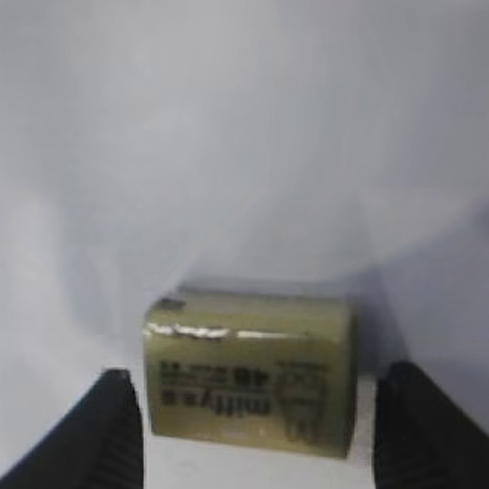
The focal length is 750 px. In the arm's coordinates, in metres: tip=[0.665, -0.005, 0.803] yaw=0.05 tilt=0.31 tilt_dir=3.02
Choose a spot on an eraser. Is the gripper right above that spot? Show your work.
Eraser: pixel (249, 373)
Where the gripper would land: (255, 389)
Error right in the picture: about 0.003 m
Error up in the picture: about 0.011 m
Picture right, in the arm's axes = (cos(yaw), sin(yaw)) = (cos(0.05), sin(0.05)) = (0.999, 0.050)
Picture up, in the arm's axes = (-sin(yaw), cos(yaw)) = (-0.050, 0.999)
Move = error right * picture right + error up * picture up = 0.003 * (0.999, 0.050) + 0.011 * (-0.050, 0.999) = (0.002, 0.011) m
Goal = tip + move = (0.665, -0.005) + (0.002, 0.011) = (0.667, 0.006) m
Distance to move = sqrt(0.002^2 + 0.011^2) = 0.011 m
Lined up (within 0.02 m)? 0.011 < 0.02, so yes
